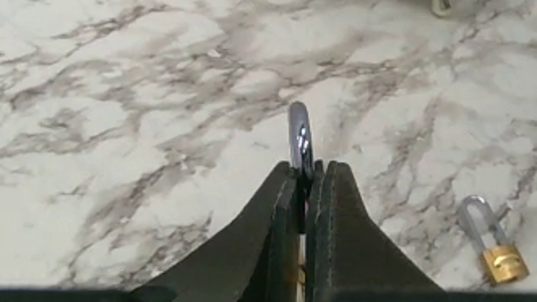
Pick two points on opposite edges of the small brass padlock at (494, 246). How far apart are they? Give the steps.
Physical size ≈ 7.4 cm
Opposite edges: (468, 196), (512, 280)
Apparent size = √((512 − 468)² + (280 − 196)²) = 95 px
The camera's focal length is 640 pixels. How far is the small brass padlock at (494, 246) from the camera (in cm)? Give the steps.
Depth = focal length × physical size / apparent size = 640 × 7.4 / 95 = 49.9 cm
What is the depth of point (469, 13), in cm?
65.9
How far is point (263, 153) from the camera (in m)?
0.502
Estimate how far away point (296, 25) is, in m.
0.599
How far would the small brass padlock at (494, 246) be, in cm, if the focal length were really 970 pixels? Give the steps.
Depth = focal length × physical size / apparent size = 970 × 7.4 / 95 = 75.6 cm
